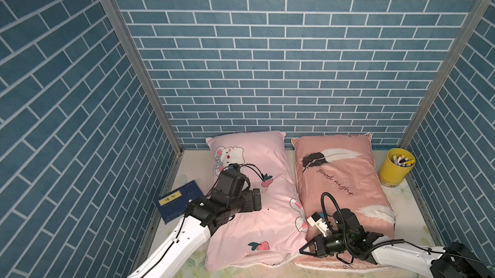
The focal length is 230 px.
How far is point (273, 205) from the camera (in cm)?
88.0
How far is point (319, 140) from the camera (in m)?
1.189
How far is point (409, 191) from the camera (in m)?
1.079
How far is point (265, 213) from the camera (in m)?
0.856
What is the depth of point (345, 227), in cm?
68.5
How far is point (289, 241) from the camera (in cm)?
83.0
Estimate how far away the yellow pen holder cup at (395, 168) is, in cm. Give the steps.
Physical span ≈ 12.3 cm
Opposite edges: (383, 160), (407, 175)
Apparent span = √((407 − 383)² + (175 − 160)²) = 28 px
Distance = focal length × physical span / apparent span = 230 × 12.3 / 28 = 101.0 cm
